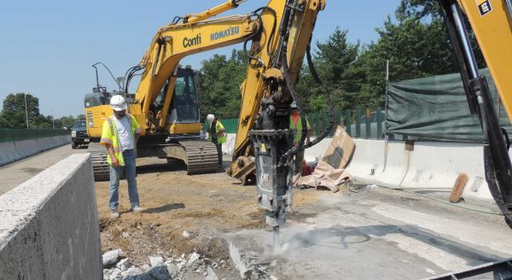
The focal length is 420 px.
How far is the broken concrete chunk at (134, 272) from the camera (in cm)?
450.8
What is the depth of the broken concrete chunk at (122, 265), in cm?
474.6
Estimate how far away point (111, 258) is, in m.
4.836
